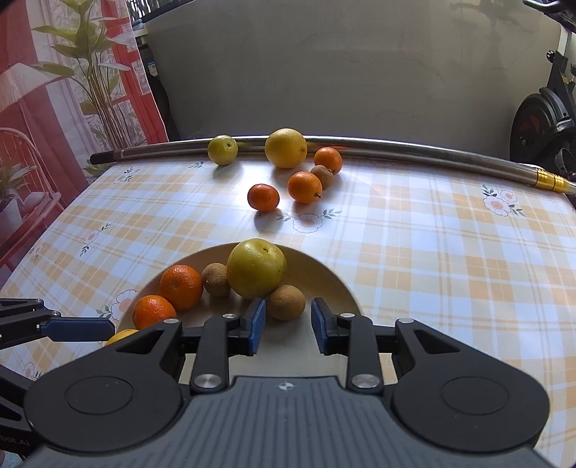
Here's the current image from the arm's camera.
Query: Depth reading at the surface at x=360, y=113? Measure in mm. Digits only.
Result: 1221
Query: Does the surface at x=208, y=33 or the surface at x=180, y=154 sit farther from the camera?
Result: surface at x=208, y=33
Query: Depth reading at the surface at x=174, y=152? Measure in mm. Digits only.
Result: 468
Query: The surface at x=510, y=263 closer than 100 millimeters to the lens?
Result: no
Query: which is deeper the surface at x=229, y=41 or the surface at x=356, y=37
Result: surface at x=229, y=41
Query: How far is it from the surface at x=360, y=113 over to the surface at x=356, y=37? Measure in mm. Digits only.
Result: 402
